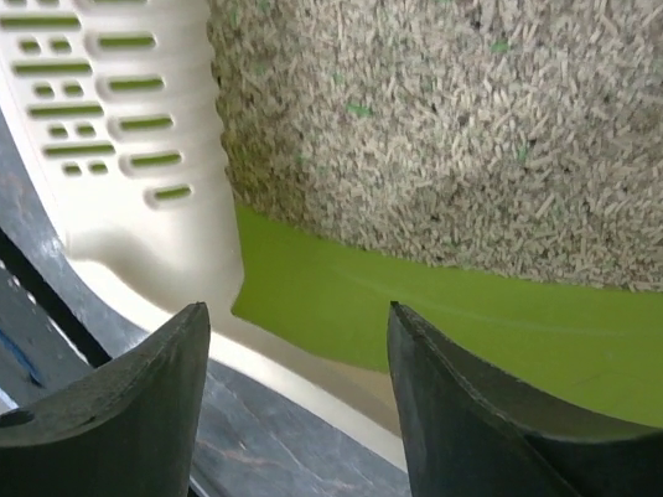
depth from camera for the spot at pixel (181, 158)
No need to be exact. Don't use digits.
seventeen centimetres
distance camera the spot at pixel (92, 167)
No need to be exact. Don't use digits.
seventeen centimetres
How far would I have to move to get from the spot at pixel (181, 158) to the spot at pixel (481, 394) in a straight line? No need to be exact. Don't use digits.
twelve centimetres
Camera distance of the spot at pixel (317, 39)? No need to be exact. Don't use digits.
twenty centimetres
